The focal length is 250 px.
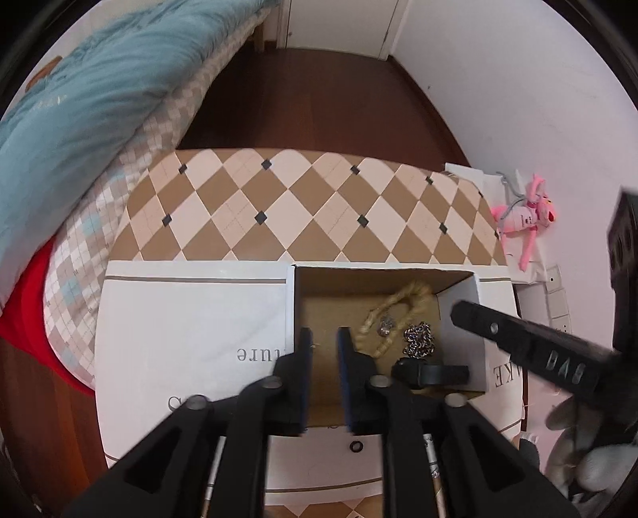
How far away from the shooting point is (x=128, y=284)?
219 millimetres

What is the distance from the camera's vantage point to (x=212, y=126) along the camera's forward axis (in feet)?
2.96

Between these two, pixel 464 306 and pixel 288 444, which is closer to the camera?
pixel 464 306

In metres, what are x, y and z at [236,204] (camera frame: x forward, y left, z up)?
(0.272, 0.100, 0.079)

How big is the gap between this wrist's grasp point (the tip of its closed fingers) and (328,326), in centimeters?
11.0

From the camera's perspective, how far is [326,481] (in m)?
0.18

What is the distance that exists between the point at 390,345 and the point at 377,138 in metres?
1.06

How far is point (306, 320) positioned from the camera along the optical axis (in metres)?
0.24

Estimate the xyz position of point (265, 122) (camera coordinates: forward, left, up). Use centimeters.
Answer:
(95.1, 25.1, 67.7)

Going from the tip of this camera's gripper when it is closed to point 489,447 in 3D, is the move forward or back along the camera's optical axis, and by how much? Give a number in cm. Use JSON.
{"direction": "back", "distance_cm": 8.7}

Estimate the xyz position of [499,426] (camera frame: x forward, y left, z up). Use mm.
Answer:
(218, -248, -217)

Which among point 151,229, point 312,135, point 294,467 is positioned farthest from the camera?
point 312,135

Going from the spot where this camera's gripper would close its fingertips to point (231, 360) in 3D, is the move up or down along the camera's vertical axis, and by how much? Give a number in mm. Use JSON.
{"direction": "down", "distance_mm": 52}

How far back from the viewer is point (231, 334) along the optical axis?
22.3 cm

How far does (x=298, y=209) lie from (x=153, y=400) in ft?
0.89

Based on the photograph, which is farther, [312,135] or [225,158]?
[312,135]

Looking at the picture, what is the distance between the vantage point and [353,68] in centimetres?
129.8

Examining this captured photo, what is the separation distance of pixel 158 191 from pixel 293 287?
0.809 feet

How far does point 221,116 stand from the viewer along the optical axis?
933 millimetres

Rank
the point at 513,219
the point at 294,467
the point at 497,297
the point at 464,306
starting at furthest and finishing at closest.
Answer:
the point at 513,219 > the point at 497,297 > the point at 294,467 > the point at 464,306

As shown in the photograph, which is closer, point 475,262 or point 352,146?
point 475,262

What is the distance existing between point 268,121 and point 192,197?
2.994 ft

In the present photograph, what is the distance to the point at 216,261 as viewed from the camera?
24.5 centimetres

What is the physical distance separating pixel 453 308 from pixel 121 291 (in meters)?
0.33

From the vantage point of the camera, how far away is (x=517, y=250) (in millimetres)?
648

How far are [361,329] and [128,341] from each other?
25.4cm

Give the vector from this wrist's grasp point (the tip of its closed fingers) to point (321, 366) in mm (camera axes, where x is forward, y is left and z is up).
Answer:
(94, -1, -58)
